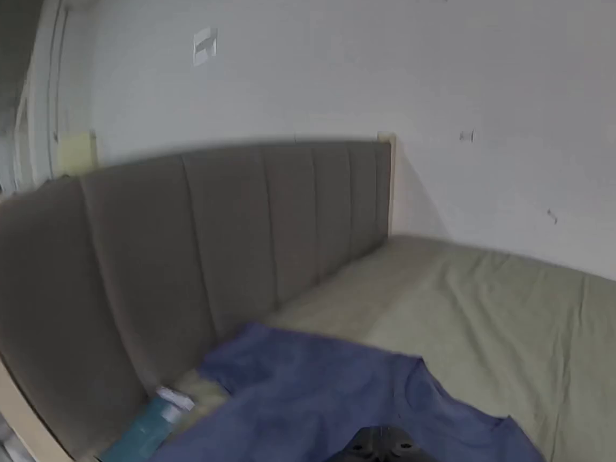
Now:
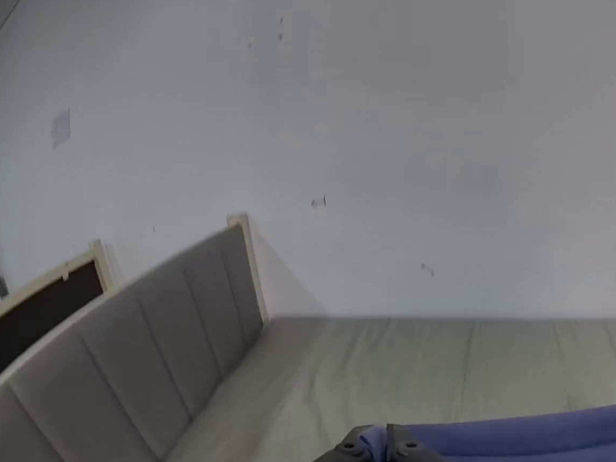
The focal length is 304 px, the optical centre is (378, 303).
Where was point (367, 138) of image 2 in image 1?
[519, 89]
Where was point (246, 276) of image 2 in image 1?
[386, 184]
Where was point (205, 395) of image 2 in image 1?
[333, 268]
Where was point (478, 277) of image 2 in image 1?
[594, 233]
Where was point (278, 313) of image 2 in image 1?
[402, 231]
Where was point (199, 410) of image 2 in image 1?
[325, 278]
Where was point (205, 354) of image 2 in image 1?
[344, 229]
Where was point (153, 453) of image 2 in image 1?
[276, 294]
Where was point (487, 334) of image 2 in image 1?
[596, 285]
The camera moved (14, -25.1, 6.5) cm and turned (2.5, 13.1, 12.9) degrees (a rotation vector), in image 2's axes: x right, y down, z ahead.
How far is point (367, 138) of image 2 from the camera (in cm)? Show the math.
Same point in image 1: (519, 89)
Lens distortion: too large to triangulate
Depth by eye ≈ 78.6 cm
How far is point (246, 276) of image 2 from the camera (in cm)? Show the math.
Same point in image 1: (386, 184)
Lens distortion: too large to triangulate
Depth by eye ≈ 91.7 cm
